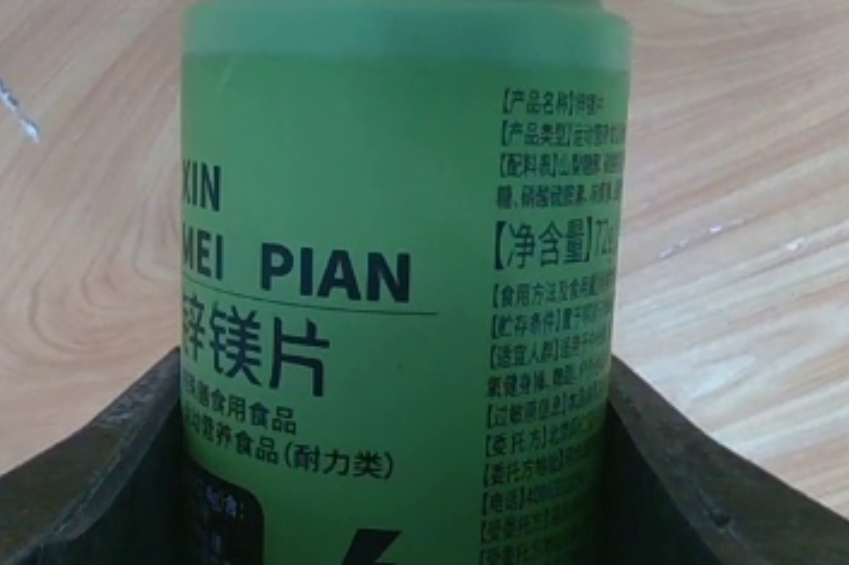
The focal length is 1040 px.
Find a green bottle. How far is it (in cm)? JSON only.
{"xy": [405, 56], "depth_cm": 9.3}
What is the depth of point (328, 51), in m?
0.094
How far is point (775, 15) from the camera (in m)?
0.169
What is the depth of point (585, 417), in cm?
11.0
